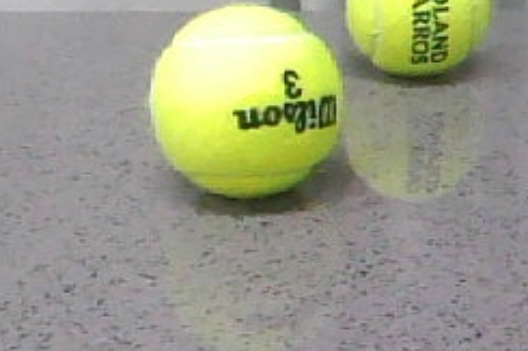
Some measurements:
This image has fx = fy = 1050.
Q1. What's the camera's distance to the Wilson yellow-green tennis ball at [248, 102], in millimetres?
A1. ~346 mm

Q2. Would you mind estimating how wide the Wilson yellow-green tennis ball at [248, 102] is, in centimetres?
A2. ~6.7 cm

